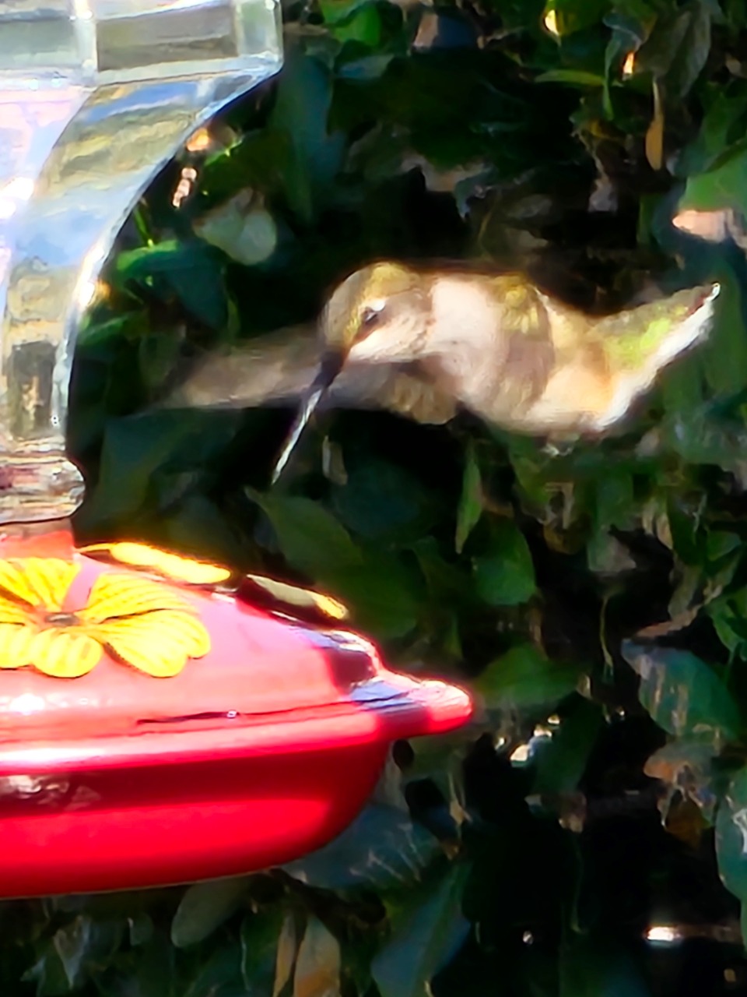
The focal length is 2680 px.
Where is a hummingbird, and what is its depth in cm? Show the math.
Pixel: (462, 352)
Edge pixels: (184, 384), (705, 332)
Span in the image = sqrt((705 - 184)**2 + (384 - 332)**2) = 524 px
Real span ~ 8.3 cm
Distance = focal length * real span / span in the image = 2680 * 8.3 / 524 = 42.5 cm
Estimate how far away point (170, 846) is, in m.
0.316
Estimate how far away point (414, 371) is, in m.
0.435
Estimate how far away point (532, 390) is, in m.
0.439
